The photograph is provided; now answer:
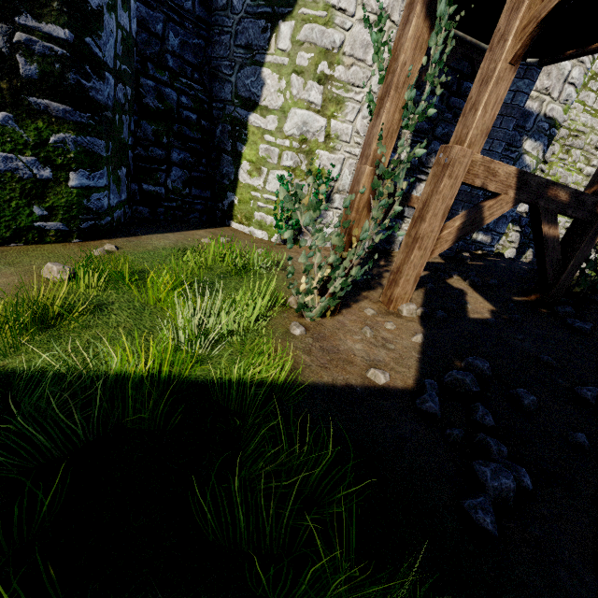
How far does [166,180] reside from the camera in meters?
6.81

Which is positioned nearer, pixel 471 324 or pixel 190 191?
pixel 471 324

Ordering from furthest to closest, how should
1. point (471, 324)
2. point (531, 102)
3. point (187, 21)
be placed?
1. point (531, 102)
2. point (187, 21)
3. point (471, 324)

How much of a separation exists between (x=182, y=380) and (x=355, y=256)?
2.50 metres

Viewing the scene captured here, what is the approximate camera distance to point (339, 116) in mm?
6586

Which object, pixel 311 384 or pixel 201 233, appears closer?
pixel 311 384

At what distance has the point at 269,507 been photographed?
1736mm

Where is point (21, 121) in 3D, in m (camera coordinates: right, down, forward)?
(-3.26, -2.10, 3.52)

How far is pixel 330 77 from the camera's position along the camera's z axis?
622cm

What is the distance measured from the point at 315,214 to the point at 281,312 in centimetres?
146

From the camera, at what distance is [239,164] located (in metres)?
7.34

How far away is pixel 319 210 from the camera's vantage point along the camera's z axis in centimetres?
331

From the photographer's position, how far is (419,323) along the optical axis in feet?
15.5

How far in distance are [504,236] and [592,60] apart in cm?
538

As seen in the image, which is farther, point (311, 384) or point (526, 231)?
point (526, 231)

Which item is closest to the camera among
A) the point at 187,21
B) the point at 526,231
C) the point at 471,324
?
the point at 471,324

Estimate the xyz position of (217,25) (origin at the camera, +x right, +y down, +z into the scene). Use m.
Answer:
(-1.86, -6.21, 6.80)

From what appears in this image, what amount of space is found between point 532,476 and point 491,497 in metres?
0.58

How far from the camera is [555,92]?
7391mm

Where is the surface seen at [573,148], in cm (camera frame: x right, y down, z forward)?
(1040, -572, 1134)

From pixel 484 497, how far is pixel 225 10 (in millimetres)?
9450

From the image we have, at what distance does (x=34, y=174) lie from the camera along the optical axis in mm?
3809

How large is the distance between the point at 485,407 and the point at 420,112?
10.9ft
